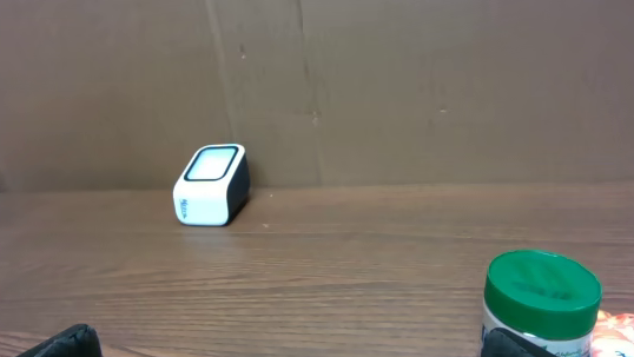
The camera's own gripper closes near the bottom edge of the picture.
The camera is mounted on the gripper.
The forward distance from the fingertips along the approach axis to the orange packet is 5 in.
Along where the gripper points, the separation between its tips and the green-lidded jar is 5 in.
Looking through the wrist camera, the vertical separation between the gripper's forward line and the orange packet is 5 in down.
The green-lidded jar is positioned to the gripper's right.
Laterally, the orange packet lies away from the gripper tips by 9 in right.
